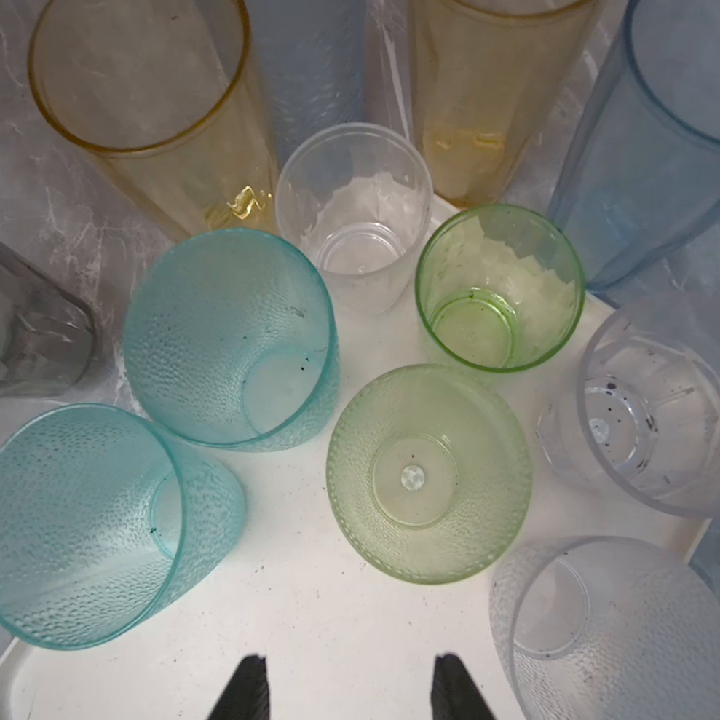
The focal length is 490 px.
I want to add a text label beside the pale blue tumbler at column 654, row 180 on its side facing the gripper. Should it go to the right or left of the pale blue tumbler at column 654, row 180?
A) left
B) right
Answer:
A) left
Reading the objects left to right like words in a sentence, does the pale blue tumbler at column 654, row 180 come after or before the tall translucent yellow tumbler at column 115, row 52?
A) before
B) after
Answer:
B) after
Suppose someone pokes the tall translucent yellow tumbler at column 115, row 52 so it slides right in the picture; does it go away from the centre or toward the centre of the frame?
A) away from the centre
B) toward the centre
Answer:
B) toward the centre
